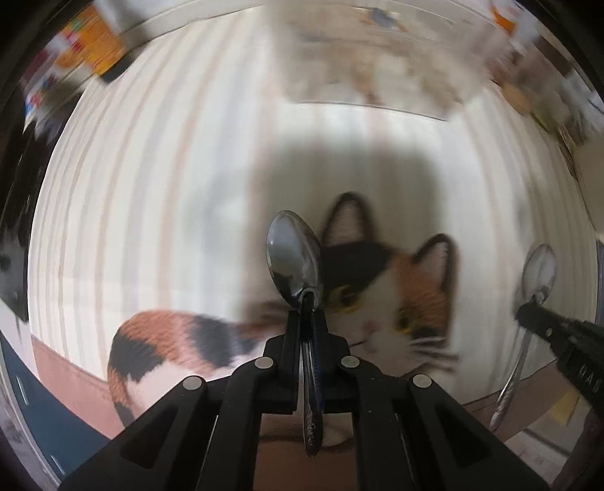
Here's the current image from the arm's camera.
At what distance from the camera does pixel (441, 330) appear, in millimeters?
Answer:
I'd estimate 132 mm.
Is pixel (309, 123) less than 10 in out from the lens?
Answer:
Yes
